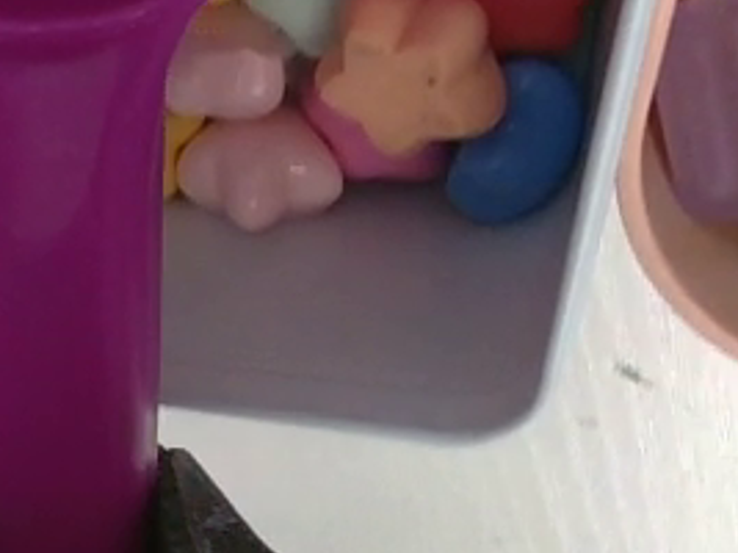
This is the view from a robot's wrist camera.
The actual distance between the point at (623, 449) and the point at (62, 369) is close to 13.7cm.
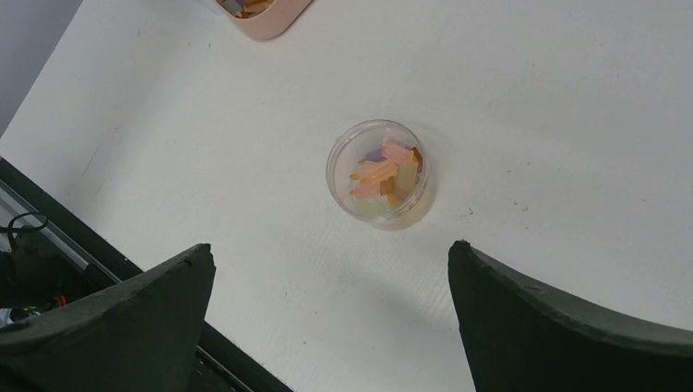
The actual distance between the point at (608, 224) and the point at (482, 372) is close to 25.3cm.
